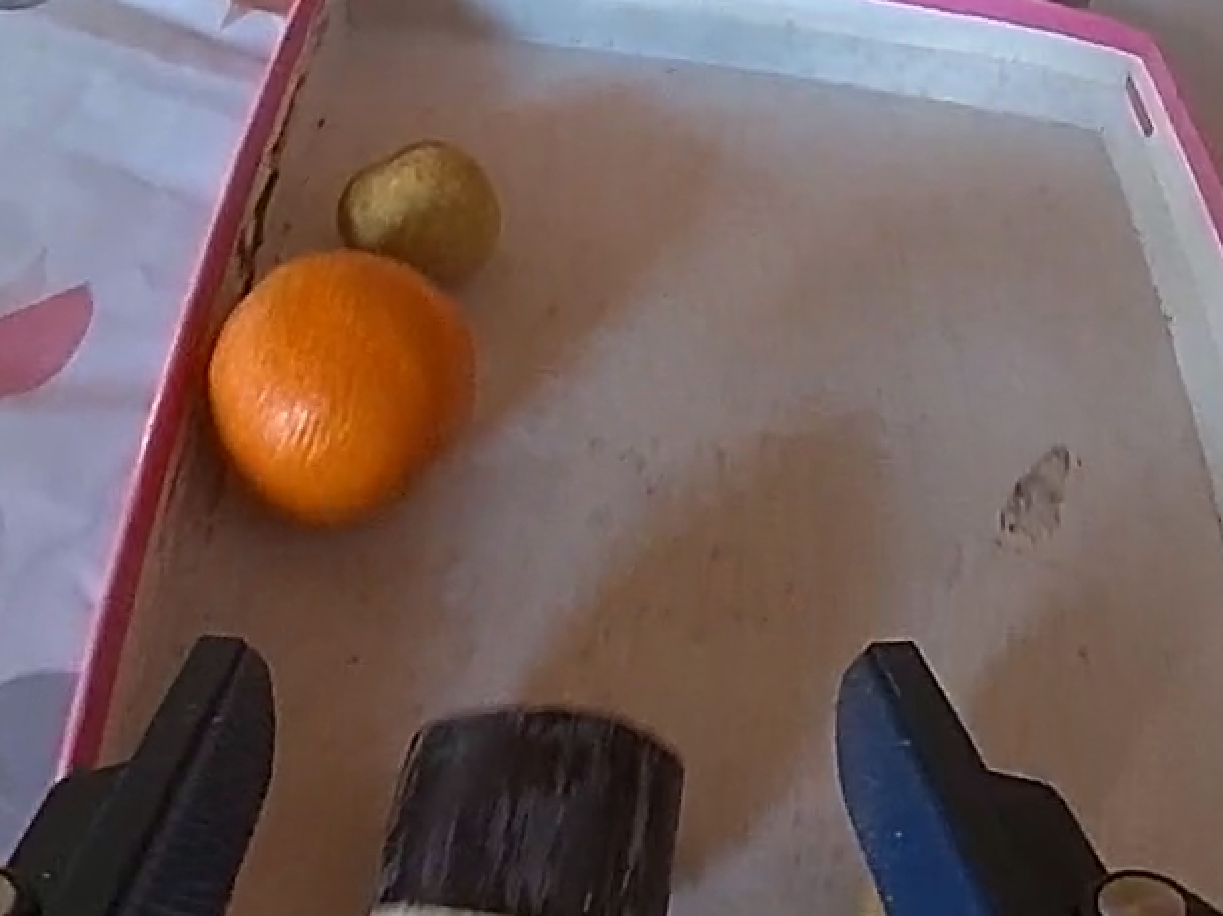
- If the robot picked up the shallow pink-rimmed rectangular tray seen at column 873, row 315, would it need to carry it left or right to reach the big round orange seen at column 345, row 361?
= left
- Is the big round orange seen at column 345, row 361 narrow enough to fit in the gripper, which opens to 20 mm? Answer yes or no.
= no
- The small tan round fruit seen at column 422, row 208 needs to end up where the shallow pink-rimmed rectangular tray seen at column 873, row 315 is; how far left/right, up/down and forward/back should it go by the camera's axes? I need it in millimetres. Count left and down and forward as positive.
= (-82, +17, +25)
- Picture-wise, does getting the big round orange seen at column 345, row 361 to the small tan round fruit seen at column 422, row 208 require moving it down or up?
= up
